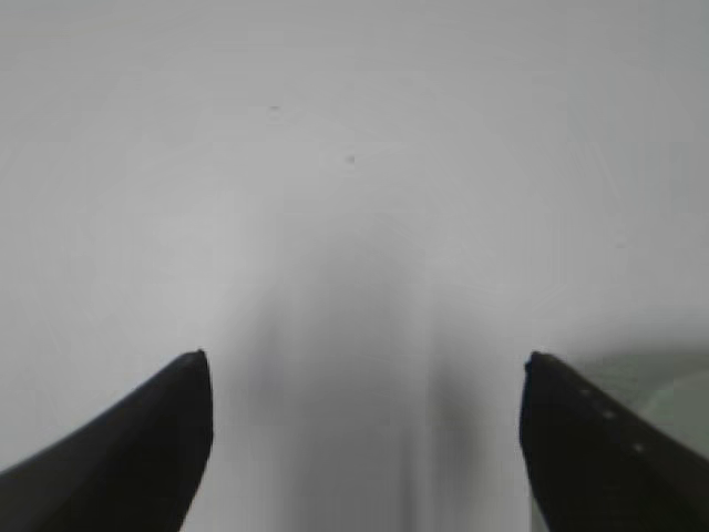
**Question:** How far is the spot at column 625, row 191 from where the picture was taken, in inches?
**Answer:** 11.6

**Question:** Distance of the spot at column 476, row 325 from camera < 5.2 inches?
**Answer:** Nope

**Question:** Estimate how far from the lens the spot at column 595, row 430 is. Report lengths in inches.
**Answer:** 3.4

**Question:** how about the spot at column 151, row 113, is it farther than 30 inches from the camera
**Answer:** Nope

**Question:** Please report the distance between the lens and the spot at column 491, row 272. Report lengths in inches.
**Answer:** 11.0

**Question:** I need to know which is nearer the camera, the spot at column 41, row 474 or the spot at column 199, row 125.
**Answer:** spot at column 41, row 474

